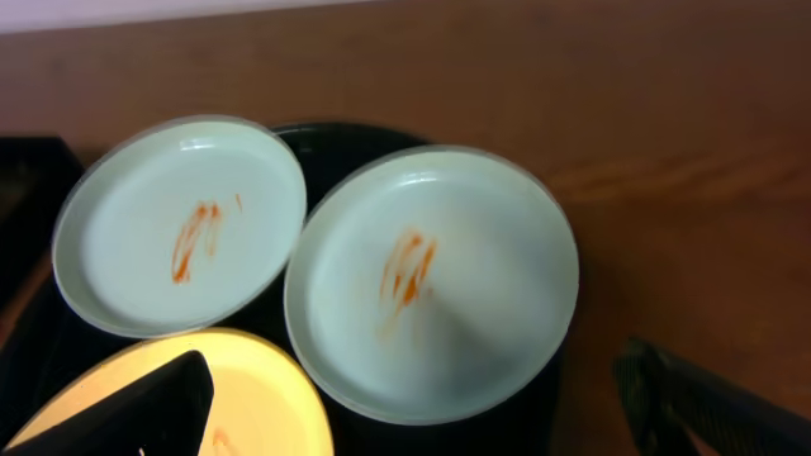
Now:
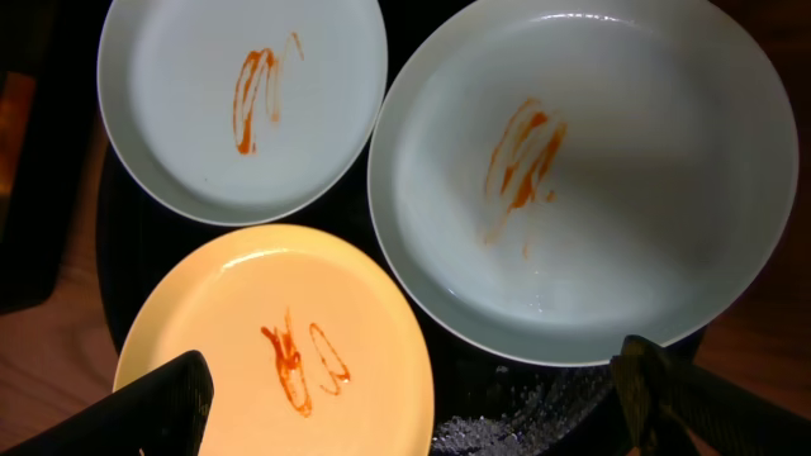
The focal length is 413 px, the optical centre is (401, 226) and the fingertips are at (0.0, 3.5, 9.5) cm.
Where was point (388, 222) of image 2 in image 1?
[301, 326]
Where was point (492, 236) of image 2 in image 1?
[388, 328]
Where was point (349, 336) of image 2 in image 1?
[254, 437]
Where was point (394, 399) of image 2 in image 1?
out of view
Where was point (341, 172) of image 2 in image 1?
[260, 290]
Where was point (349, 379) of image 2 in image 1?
out of view
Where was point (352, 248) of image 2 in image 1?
[266, 346]
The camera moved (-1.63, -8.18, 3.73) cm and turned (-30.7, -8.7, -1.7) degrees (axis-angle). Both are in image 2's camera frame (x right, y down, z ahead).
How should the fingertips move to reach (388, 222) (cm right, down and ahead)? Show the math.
In image 1: (301, 326)
Lens distortion: small
Without the rotation = (301, 326) rotated by (30.7, 8.7, 1.7) degrees = (366, 97)
Disparity in y = 97 - 222 = -125 px
Pixels from centre = 97 - 226 = -129 px
Depth = (focal length * move down - pixels from centre * move ahead) / disparity = (413 * (-8.18) - (-129) * 3.73) / (-125) = (-3378.34 - (-481.17)) / (-125) = -2897.17 / (-125) = 23.2 cm
Right of the camera = (x - centre x) * depth / focal length = (388 - 401) * 23.2 / 413 = -0.7 cm
Down from the camera = (y - centre y) * depth / focal length = (222 - 226) * 23.2 / 413 = -0.2 cm
From the fingertips = (right, down, depth) - fingertips = (-0.7, -0.2, 23.2) - (0.0, 3.5, 9.5) = (-0.7, -3.7, 13.7) cm
Between the fingers? no
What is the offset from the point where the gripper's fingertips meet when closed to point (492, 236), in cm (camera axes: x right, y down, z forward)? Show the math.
In image 1: (388, 328)
Lens distortion: small
Without the rotation = (388, 328) rotated by (30.7, 8.7, 1.7) degrees = (453, 101)
Disparity in y = 101 - 236 = -135 px
Pixels from centre = 101 - 226 = -125 px
Depth = (focal length * move down - pixels from centre * move ahead) / disparity = (413 * (-8.18) - (-125) * 3.73) / (-135) = (-3378.34 - (-466.25)) / (-135) = -2912.09 / (-135) = 21.6 cm
Right of the camera = (x - centre x) * depth / focal length = (492 - 401) * 21.6 / 413 = 4.8 cm
Down from the camera = (y - centre y) * depth / focal length = (236 - 226) * 21.6 / 413 = 0.5 cm
From the fingertips = (right, down, depth) - fingertips = (4.8, 0.5, 21.6) - (0.0, 3.5, 9.5) = (4.8, -3.0, 12.1) cm
Between the fingers? no
